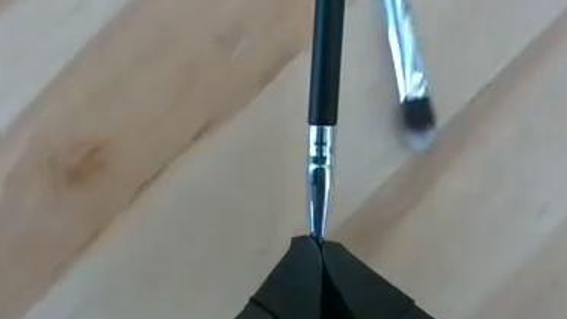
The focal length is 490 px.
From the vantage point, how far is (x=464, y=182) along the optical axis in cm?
14.6

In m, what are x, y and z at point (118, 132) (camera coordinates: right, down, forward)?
(-0.047, -0.008, 0.140)

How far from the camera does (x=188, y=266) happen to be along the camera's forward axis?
0.467 feet

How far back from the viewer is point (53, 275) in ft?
0.459

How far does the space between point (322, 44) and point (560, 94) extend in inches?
2.87

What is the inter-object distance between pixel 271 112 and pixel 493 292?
0.086 m

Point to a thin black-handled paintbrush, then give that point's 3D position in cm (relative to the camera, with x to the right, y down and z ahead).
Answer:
(324, 35), at (1.1, -3.4, 13.8)

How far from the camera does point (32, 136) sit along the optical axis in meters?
0.138

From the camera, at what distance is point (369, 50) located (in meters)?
0.143

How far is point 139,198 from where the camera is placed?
141 mm

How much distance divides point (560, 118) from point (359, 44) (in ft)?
0.211

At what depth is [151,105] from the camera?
14.0cm

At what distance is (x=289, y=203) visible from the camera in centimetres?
14.3

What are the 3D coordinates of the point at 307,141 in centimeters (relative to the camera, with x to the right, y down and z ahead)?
(0.7, -0.5, 14.3)

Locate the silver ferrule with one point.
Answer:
(316, 207)

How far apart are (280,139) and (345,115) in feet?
0.066
